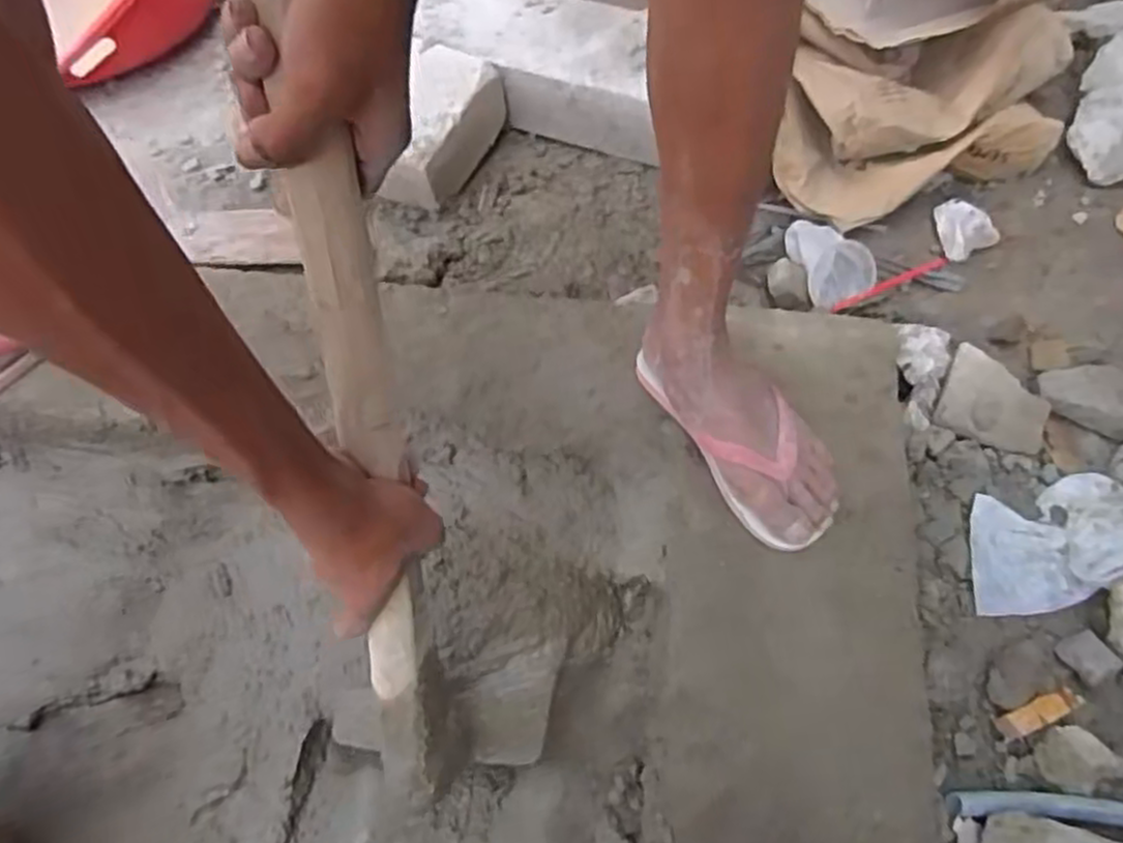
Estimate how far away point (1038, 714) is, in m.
0.615
